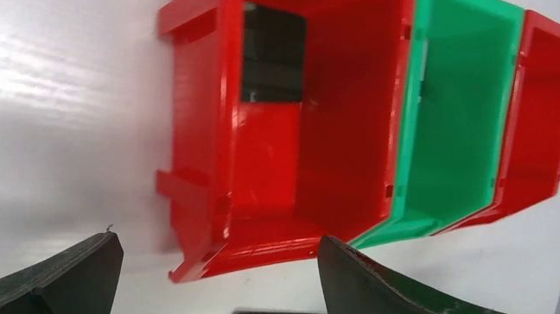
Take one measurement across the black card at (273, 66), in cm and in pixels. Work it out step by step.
True size ≈ 5.8 cm
Opposite edges: (272, 102), (275, 9)
Apparent size = √((275 − 272)² + (102 − 9)²) = 93 px
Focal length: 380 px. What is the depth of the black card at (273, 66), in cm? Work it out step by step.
Distance from the camera = focal length × true size ÷ apparent size = 380 × 5.8 ÷ 93 = 23.7 cm
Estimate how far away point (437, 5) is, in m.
0.229
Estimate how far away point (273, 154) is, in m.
0.268
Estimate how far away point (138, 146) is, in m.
0.219
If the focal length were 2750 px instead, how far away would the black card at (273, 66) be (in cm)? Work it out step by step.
Distance from the camera = focal length × true size ÷ apparent size = 2750 × 5.8 ÷ 93 = 171.5 cm
